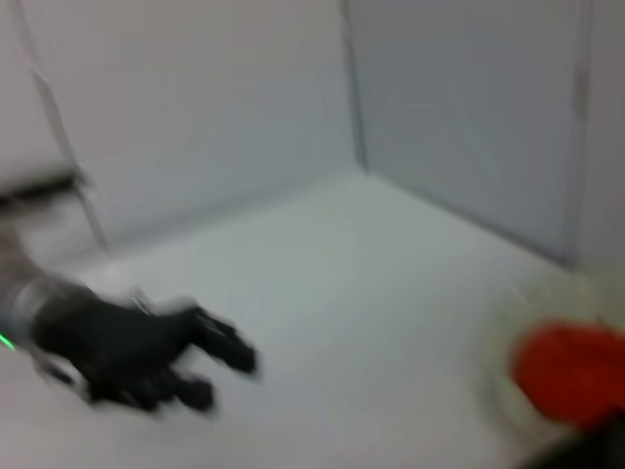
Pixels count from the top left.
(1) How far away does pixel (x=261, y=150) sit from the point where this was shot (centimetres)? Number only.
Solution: 87.4
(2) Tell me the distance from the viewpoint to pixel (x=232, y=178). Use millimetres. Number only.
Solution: 873
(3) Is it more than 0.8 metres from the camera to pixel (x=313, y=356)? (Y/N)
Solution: N.
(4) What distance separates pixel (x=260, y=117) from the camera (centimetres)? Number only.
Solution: 85.1
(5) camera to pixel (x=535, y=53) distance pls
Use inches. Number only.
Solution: 21.4
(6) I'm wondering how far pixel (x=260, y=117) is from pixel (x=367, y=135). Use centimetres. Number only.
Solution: 16.0
